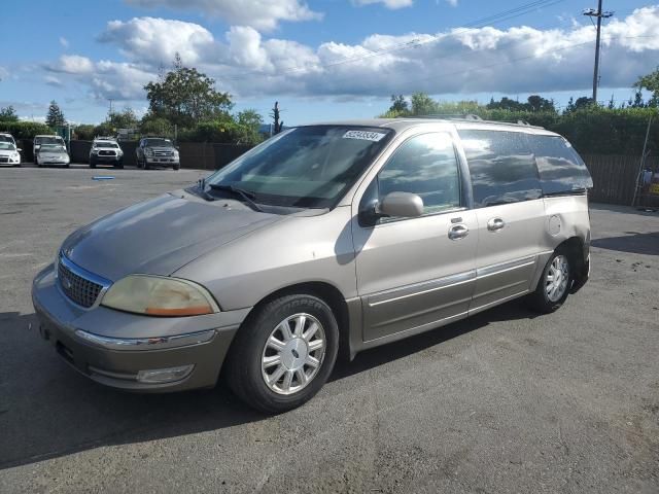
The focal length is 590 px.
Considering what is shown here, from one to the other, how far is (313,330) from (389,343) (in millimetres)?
1068

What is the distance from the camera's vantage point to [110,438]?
3176mm

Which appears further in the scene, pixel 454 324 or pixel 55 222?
pixel 55 222

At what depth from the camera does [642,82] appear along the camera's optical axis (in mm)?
32938

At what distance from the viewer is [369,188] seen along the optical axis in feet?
12.7

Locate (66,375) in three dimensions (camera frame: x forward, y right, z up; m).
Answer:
(3.91, -1.74, -0.85)

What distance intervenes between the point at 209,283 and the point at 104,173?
26526 millimetres

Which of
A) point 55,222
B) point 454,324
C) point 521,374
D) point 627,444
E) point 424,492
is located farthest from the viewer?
point 55,222

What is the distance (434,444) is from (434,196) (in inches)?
71.4

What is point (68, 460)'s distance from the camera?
9.71 ft

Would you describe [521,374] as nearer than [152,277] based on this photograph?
No

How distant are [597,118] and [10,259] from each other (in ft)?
65.0

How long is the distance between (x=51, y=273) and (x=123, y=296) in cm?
107

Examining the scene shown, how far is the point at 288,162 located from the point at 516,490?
267 cm

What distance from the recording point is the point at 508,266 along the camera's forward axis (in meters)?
4.92

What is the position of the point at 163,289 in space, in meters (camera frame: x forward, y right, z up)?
(3.08, -0.87, -0.22)

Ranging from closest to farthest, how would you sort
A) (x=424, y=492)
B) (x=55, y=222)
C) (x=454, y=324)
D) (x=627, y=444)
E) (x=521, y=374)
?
1. (x=424, y=492)
2. (x=627, y=444)
3. (x=521, y=374)
4. (x=454, y=324)
5. (x=55, y=222)

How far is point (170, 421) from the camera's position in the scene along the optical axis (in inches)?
133

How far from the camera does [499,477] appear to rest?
2957 millimetres

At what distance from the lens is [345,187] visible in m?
3.85

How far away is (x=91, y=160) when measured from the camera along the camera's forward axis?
32.7m

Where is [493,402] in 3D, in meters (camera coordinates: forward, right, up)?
(3.77, 1.05, -0.99)

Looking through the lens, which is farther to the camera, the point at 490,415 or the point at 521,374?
the point at 521,374
